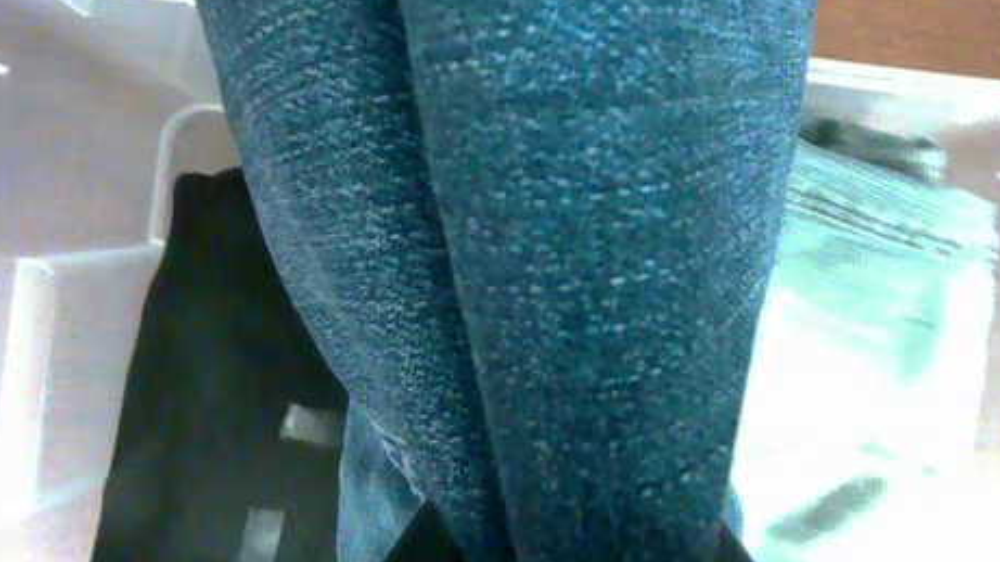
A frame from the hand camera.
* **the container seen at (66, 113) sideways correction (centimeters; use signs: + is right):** -19.3
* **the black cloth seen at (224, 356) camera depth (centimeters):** 27.3
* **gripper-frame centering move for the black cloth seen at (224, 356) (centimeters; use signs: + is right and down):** [-13.7, 9.3]
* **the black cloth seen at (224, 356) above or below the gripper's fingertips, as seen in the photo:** above
